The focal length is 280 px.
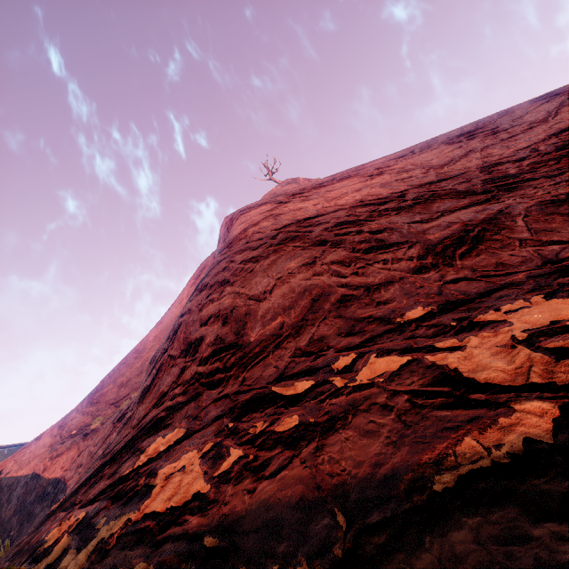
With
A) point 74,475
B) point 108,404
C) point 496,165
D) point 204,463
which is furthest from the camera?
point 108,404

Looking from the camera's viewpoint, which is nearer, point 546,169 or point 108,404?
point 546,169

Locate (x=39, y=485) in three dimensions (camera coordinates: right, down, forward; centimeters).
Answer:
(-1051, 864, 1220)

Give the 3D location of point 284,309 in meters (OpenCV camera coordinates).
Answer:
(0.01, 0.39, 4.33)

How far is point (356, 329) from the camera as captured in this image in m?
3.23

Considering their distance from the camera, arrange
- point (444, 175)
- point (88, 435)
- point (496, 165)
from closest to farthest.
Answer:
point (496, 165), point (444, 175), point (88, 435)

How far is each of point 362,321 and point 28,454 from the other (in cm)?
2085

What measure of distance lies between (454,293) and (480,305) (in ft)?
1.41

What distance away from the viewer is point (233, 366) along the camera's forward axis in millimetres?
3857

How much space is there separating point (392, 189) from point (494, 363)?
6435mm

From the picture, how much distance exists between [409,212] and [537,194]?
5.98ft

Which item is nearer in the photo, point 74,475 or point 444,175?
point 444,175

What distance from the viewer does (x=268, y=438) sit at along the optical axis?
2.07 m

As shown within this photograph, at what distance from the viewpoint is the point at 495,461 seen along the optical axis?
1145 mm

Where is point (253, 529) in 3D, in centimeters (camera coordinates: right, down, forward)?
(-15, 120, 139)

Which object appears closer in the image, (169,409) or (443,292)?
(443,292)

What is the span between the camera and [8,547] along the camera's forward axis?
207 inches

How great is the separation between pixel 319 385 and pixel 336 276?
2243 millimetres

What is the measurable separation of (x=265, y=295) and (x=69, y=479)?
1230 centimetres

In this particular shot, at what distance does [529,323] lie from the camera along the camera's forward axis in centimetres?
204

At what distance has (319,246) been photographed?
5.28m

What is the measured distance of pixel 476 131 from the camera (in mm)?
9445

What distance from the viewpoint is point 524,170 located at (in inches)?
218
